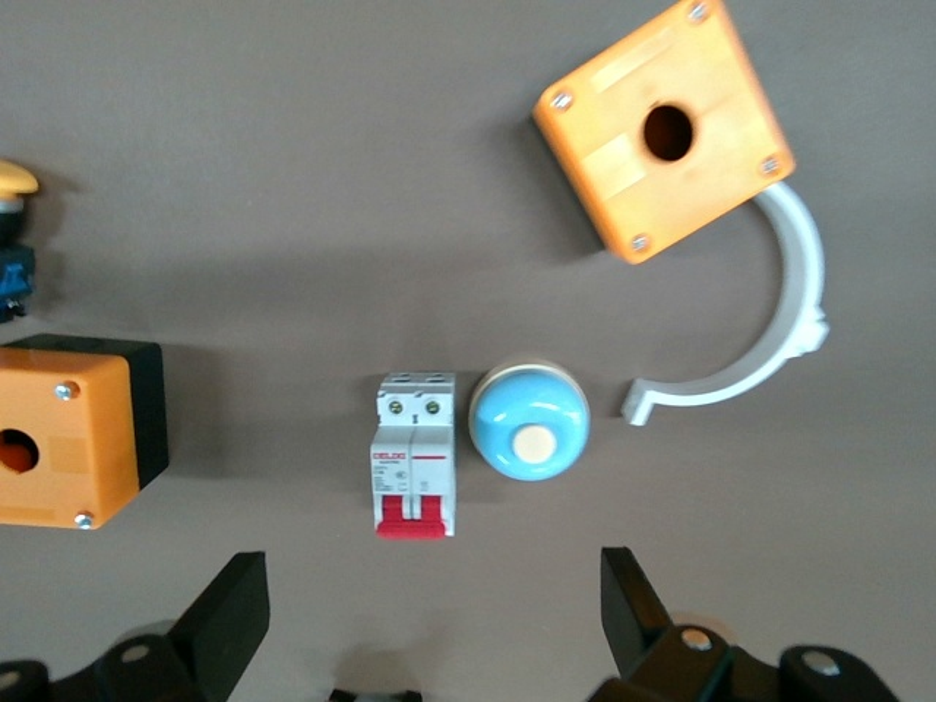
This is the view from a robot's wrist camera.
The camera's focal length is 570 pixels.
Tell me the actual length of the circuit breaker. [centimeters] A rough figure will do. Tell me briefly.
8 centimetres or so.
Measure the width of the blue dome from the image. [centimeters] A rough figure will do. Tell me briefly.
Roughly 6 centimetres.
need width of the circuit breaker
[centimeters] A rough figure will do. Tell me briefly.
Just about 4 centimetres.
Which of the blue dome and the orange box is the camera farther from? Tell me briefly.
The blue dome.
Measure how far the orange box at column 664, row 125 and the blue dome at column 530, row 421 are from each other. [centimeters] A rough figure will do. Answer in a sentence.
I get 14 centimetres.
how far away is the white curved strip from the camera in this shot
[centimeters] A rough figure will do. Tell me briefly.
Somewhere near 29 centimetres.
